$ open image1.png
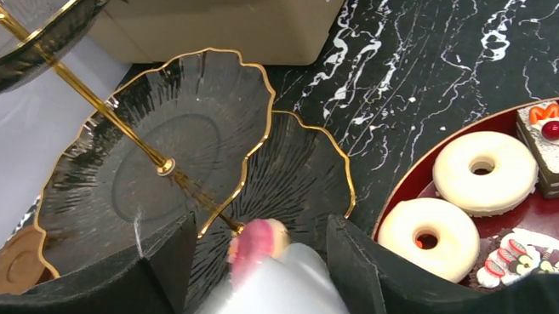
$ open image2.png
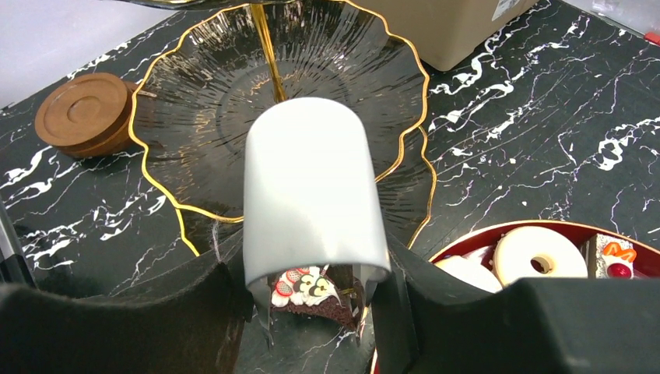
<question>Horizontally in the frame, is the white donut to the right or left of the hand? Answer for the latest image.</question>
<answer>right</answer>
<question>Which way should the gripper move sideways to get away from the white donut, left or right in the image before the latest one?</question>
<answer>left</answer>
